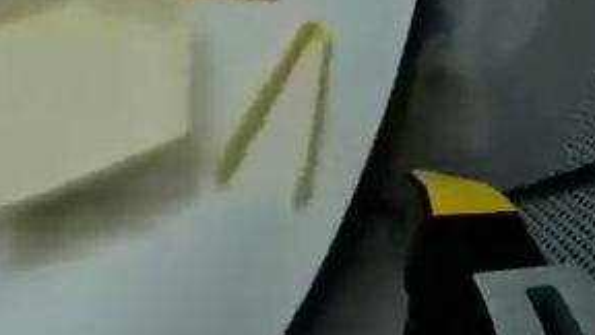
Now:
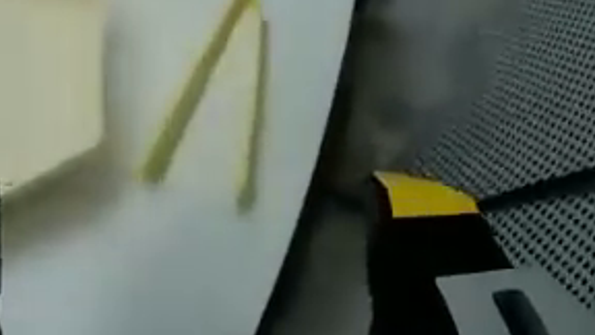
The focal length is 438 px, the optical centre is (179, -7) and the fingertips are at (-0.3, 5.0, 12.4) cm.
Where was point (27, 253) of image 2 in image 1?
[95, 243]
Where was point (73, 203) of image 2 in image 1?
[148, 198]
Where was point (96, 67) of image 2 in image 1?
[181, 81]
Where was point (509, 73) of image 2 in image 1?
[537, 103]
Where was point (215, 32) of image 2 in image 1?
[284, 57]
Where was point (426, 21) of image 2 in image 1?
[474, 64]
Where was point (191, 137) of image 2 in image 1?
[255, 147]
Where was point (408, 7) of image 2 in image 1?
[460, 52]
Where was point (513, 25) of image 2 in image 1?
[545, 64]
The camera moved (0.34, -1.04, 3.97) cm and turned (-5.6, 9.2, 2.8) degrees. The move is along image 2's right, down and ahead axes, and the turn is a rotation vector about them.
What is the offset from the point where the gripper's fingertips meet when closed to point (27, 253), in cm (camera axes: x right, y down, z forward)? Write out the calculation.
Match in image 1: (95, 243)
Lens distortion: too large to triangulate
Estimated depth ≈ 16.3 cm
Right of the camera ≈ -6.8 cm
Down from the camera ≈ 11.6 cm
From the fingertips = (right, down, depth) − fingertips = (-6.8, 11.6, 16.3) − (-0.3, 5.0, 12.4) = (-6.5, 6.6, 3.9) cm
Between the fingers? no
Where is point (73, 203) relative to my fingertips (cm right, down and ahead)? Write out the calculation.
Match in image 1: (148, 198)
Lens distortion: too large to triangulate
Estimated depth ≈ 18.4 cm
Right of the camera ≈ -5.0 cm
Down from the camera ≈ 9.8 cm
From the fingertips = (right, down, depth) − fingertips = (-5.0, 9.8, 18.4) − (-0.3, 5.0, 12.4) = (-4.7, 4.8, 6.0) cm
Between the fingers? no
